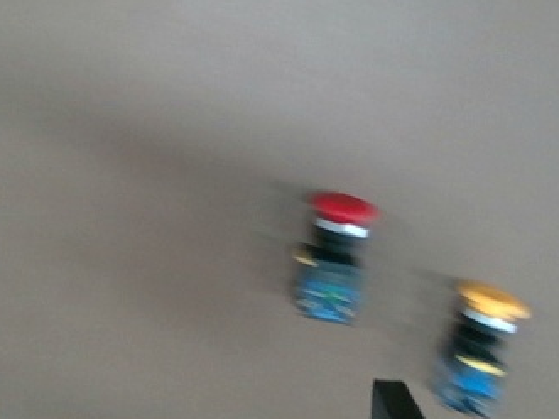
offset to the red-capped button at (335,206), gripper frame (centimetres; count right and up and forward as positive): 8.0, 0.0, 24.9
